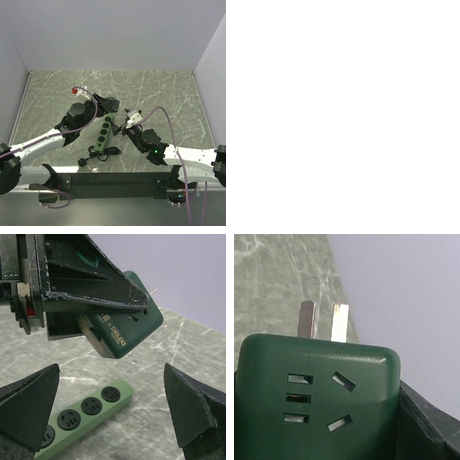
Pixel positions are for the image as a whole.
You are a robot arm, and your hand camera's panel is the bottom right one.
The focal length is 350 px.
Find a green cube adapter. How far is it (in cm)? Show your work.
Position in the image: (310, 456)
Edges: (234, 403), (396, 414)
Span in the image = √((396 − 234)² + (414 − 403)²) = 162 px
Actual span ≈ 5.3 cm
Depth = focal length × actual span / span in the image = 350 × 5.3 / 162 = 11.5 cm
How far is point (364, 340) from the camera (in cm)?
77.5
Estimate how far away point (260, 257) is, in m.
0.553
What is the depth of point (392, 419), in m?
0.116
